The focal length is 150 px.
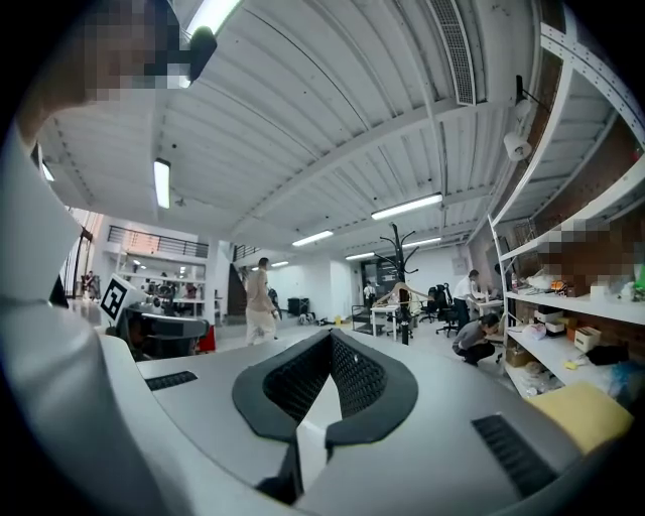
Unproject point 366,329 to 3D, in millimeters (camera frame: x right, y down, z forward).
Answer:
(1019, 1898, 3669)

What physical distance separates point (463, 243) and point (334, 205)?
16.560 ft

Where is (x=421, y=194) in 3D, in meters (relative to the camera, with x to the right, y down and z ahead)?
(1.788, -1.178, 2.488)

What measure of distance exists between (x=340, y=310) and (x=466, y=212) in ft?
16.532

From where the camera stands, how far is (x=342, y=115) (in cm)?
121.3

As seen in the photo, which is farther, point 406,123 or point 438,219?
point 438,219

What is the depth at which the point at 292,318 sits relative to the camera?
17.821 feet

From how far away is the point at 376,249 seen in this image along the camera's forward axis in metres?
5.452

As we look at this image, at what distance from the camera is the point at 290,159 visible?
1.792 meters

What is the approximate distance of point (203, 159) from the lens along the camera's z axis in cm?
151.6

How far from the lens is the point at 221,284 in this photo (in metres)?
5.135

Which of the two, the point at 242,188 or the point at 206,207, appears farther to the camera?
the point at 206,207

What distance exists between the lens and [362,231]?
4.405 m

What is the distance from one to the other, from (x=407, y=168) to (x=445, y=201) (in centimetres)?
125.9

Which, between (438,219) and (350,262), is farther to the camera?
(350,262)

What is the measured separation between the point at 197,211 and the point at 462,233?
7526 millimetres

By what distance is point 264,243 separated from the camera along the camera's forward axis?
4601mm
